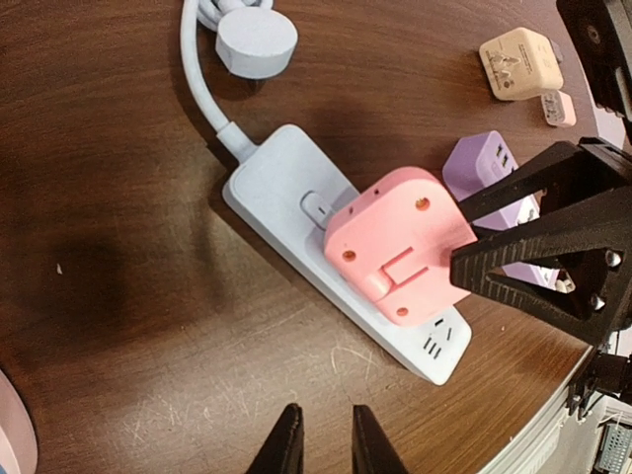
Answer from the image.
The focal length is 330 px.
what is distance of pixel (210, 353) to the camera Answer: 0.150 m.
what is the distance from camera to pixel (355, 67) minus the distance to pixel (405, 197) Answer: 0.068 m.
Could you check if pixel (277, 286) is closer to the camera than 0.2 m? Answer: Yes.
Estimate the camera's range to pixel (187, 170). Answer: 0.145 m.
How far back from the lens is pixel (508, 341)? Answer: 0.271 m.
Can you tell how far pixel (163, 336) is from the camera? Answer: 0.140 m.
